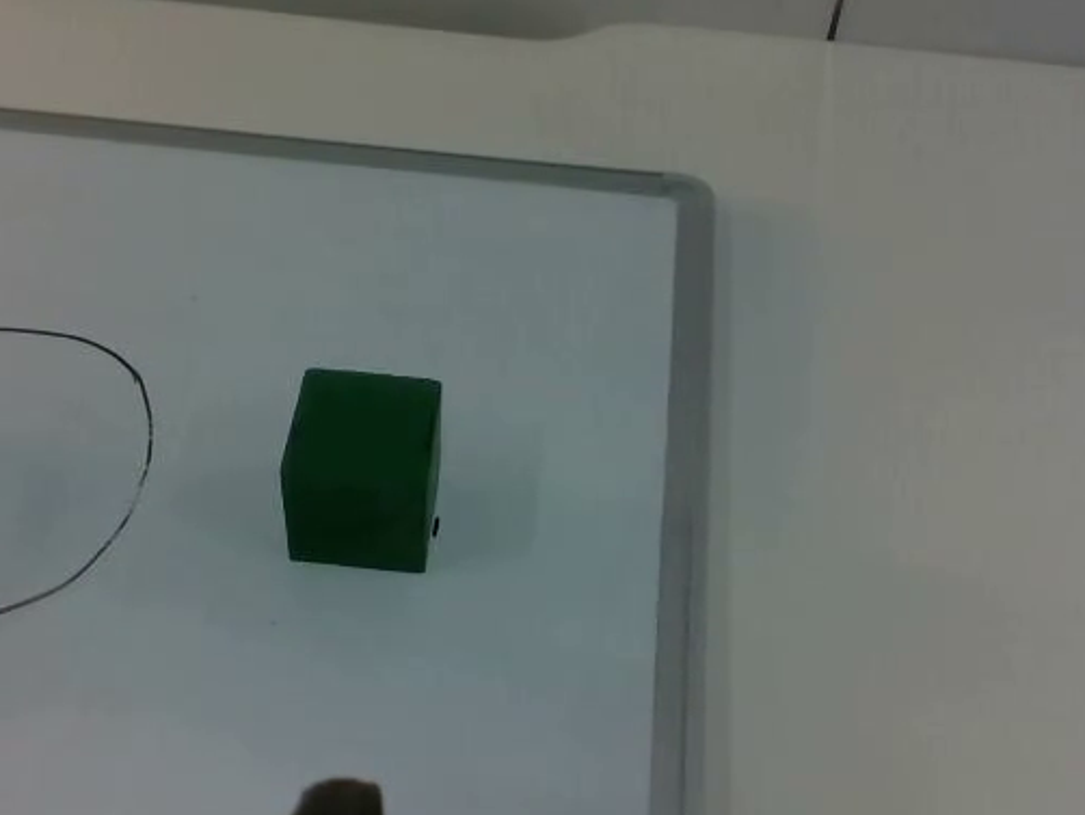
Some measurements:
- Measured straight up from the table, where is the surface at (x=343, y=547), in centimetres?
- roughly 1.6 cm
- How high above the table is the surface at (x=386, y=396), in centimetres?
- roughly 5.5 cm
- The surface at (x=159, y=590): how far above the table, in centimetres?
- roughly 0.0 cm
